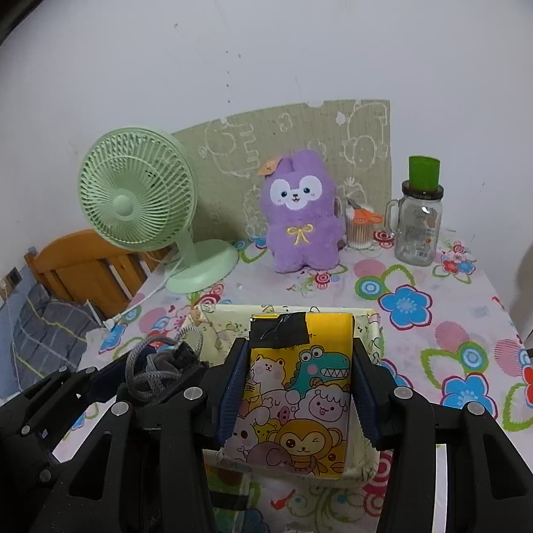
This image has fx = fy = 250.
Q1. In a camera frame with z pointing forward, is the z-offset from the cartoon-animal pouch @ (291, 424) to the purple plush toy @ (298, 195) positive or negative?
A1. Positive

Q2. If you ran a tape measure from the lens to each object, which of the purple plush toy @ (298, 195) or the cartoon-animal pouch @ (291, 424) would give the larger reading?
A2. The purple plush toy

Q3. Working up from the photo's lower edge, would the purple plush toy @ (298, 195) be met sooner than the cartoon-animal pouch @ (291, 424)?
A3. No

